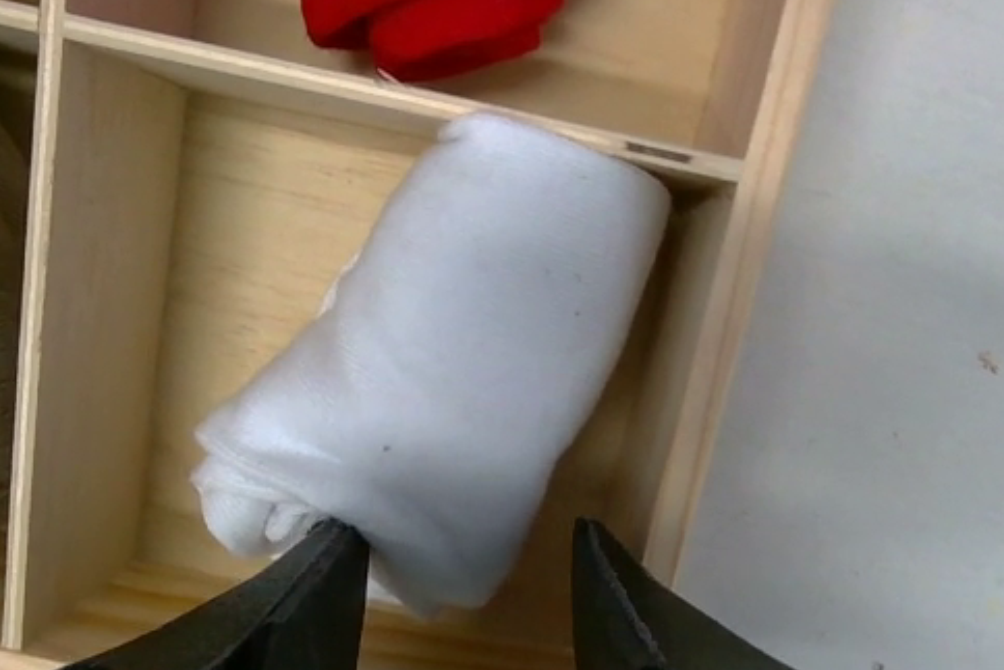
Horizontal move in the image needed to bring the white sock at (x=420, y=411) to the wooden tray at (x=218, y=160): left.
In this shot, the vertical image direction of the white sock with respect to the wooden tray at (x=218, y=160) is down.
